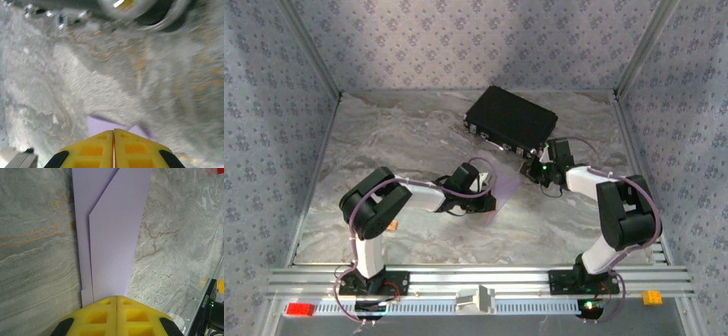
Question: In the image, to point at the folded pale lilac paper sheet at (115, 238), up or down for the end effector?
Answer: Up.

